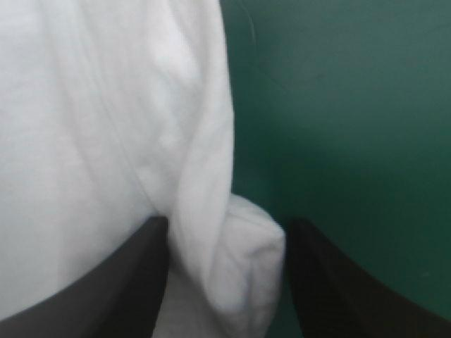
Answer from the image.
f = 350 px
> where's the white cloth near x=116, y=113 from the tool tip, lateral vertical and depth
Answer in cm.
left: 3.5, up: 4.6, forward: 0.4
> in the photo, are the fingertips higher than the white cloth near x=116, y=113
no
